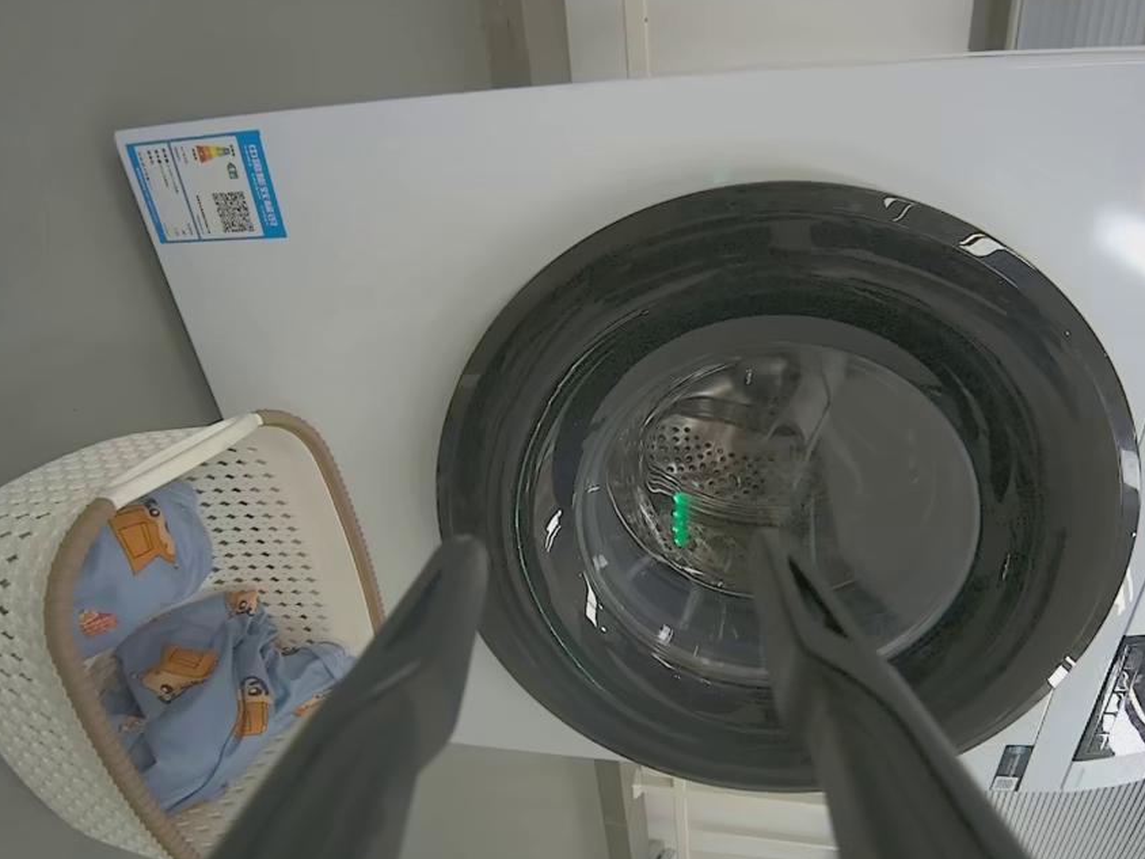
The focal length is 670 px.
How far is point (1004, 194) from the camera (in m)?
0.357
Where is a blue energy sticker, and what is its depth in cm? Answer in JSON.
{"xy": [206, 183], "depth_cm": 42.2}
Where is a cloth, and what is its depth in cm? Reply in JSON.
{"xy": [145, 563], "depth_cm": 40.5}
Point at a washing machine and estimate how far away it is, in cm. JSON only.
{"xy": [924, 312], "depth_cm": 38.0}
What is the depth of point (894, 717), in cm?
7.3
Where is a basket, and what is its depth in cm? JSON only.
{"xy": [2, 557], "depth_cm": 31.6}
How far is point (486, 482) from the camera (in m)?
0.458
